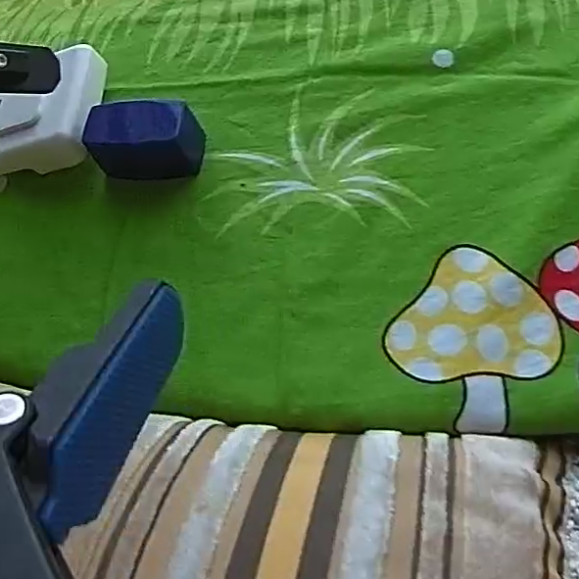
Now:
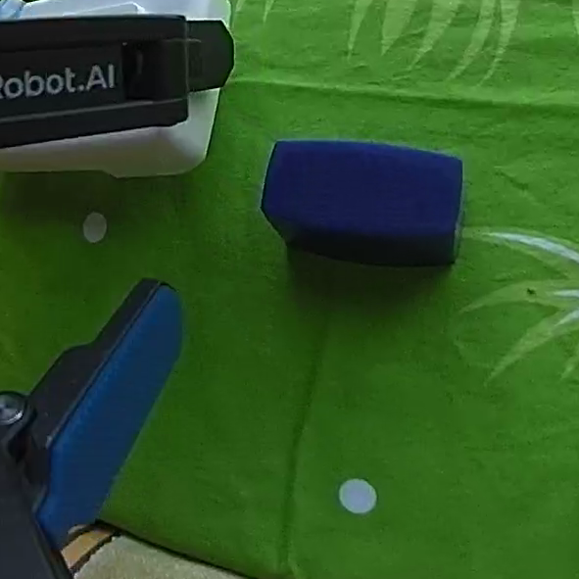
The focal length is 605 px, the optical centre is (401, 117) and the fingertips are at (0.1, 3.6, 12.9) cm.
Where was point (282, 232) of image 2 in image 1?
[104, 170]
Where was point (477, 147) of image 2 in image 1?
[216, 108]
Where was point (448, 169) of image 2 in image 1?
[175, 110]
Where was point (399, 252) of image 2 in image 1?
[156, 166]
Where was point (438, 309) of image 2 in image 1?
[188, 200]
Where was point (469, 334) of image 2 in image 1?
[205, 212]
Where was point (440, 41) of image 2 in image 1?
[200, 52]
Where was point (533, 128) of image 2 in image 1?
[250, 93]
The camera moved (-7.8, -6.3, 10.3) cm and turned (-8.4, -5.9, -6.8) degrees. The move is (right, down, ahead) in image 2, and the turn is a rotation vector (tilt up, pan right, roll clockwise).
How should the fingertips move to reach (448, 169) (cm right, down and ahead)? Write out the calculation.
Match in image 1: (175, 110)
Lens distortion: too large to triangulate
Depth by eye ≈ 14.6 cm
Right of the camera = (x − centre x) × depth / focal length = (448 − 401) × 14.6 / 605 = 1.1 cm
Down from the camera = (y − centre y) × depth / focal length = (169 − 117) × 14.6 / 605 = 1.3 cm
Offset = (right, down, depth) − fingertips = (1.1, 1.3, 14.6) − (0.1, 3.6, 12.9) = (1.0, -2.3, 1.7) cm
Between the fingers? no
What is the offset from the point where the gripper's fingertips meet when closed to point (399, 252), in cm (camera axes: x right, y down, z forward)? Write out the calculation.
Match in image 1: (156, 166)
Lens distortion: noticeable, but triangulation still works here
Without the rotation = (156, 166) rotated by (8.4, 5.9, 6.8) degrees = (227, 52)
Shift in y = 52 − 252 = -200 px
Pixels from centre = 52 − 117 = -65 px
Depth = (focal length × move down − pixels from centre × move ahead) / shift = (605 × (-6.3) − (-65) × 10.3) / (-200) = (-3811.5 − (-669.5)) / (-200) = -3142 / (-200) = 15.7 cm
Right of the camera = (x − centre x) × depth / focal length = (399 − 401) × 15.7 / 605 = -0.1 cm
Down from the camera = (y − centre y) × depth / focal length = (252 − 117) × 15.7 / 605 = 3.5 cm
Offset = (right, down, depth) − fingertips = (-0.1, 3.5, 15.7) − (0.1, 3.6, 12.9) = (-0.2, -0.1, 2.8) cm
Between the fingers? no
